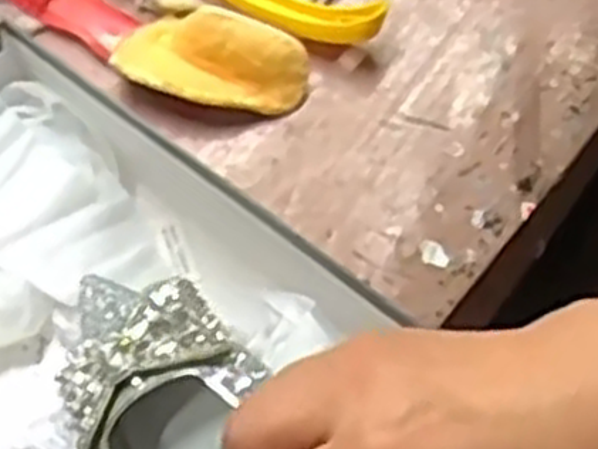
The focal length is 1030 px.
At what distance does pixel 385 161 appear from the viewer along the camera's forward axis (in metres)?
0.576

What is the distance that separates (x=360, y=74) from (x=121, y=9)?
14.6 centimetres

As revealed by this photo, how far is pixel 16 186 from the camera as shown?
496mm

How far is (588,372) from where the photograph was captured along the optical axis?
0.328 metres

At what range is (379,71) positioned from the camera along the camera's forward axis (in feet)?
1.970

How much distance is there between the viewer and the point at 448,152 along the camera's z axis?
0.576 m

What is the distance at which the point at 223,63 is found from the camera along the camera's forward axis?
565 millimetres

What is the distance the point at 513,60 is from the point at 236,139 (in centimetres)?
16.6

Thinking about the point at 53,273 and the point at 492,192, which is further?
the point at 492,192

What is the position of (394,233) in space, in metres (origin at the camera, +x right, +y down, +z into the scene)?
(0.051, 0.004, 0.558)

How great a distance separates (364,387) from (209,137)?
0.952 ft

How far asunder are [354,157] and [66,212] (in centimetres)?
16.4

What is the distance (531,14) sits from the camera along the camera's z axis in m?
0.614

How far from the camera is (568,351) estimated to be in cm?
33.5

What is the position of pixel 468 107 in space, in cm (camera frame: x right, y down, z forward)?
(9.5, -6.7, 58.2)

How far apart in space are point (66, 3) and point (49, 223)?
15.4 cm

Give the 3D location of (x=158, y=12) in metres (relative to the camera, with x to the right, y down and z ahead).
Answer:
(-0.083, -0.125, 0.593)

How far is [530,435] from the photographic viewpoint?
0.315 m

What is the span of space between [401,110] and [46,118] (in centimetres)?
20.0

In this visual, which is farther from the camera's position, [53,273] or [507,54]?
[507,54]
